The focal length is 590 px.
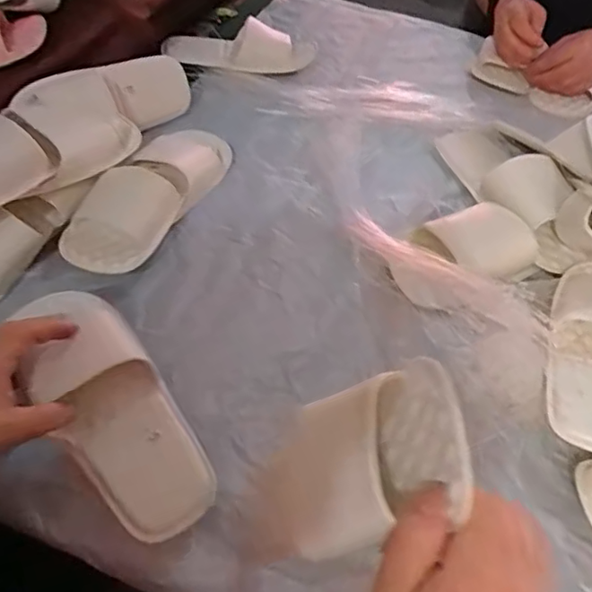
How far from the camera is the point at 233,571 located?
1.458 feet

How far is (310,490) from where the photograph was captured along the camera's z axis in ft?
1.05

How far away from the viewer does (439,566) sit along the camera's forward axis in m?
0.27

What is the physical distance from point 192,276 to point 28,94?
0.28 metres

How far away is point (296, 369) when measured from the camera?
57.1 cm

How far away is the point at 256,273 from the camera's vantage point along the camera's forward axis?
2.017 ft

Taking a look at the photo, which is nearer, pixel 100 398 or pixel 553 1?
pixel 100 398

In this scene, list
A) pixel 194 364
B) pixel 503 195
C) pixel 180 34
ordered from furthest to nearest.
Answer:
pixel 180 34 > pixel 503 195 > pixel 194 364

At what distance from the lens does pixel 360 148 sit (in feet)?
2.53

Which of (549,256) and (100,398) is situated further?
(549,256)

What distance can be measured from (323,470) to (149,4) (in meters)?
0.77

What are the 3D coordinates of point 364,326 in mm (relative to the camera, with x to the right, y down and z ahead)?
(68, 30, 587)

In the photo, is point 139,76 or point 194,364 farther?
point 139,76

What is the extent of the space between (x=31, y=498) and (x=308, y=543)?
25.8 cm

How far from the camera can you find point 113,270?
0.61 metres

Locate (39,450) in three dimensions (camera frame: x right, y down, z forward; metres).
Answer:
(-0.202, 0.122, 0.464)

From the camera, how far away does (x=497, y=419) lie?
52.9 centimetres

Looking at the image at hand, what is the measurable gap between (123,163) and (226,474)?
342mm

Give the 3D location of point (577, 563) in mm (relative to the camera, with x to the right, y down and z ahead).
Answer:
(218, 208, 459)

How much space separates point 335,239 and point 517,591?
0.43 meters

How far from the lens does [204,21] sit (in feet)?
3.17

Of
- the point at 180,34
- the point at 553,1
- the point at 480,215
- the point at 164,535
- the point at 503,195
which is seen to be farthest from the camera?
the point at 553,1

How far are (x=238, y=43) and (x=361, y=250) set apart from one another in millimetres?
418
